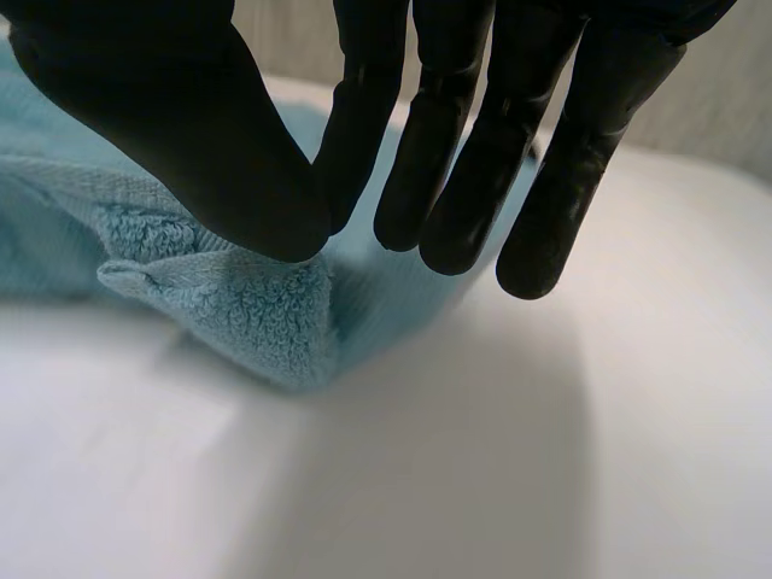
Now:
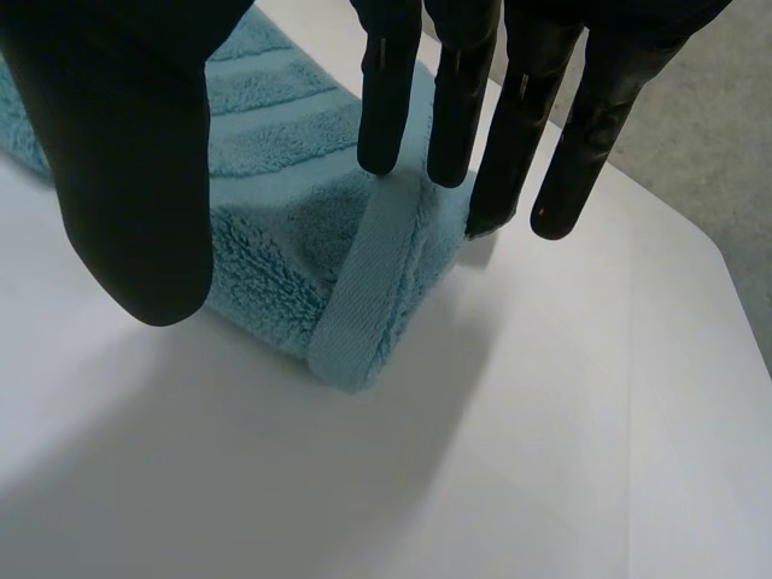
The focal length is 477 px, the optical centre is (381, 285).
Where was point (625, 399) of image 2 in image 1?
out of view
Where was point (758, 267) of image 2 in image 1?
out of view
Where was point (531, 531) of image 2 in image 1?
out of view
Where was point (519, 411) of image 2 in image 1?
[767, 417]
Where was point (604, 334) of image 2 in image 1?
[754, 305]
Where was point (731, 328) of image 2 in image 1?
out of view
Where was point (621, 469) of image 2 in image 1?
out of view
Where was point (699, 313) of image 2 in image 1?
out of view
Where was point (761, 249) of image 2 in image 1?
out of view
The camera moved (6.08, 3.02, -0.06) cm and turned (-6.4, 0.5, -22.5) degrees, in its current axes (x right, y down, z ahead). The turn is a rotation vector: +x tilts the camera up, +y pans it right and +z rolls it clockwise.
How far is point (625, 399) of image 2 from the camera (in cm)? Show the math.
Match in image 1: out of view, so can't triangulate
Estimated depth ≈ 22.0 cm
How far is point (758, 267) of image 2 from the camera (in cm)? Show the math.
Match in image 1: out of view, so can't triangulate
Estimated depth ≈ 57.4 cm
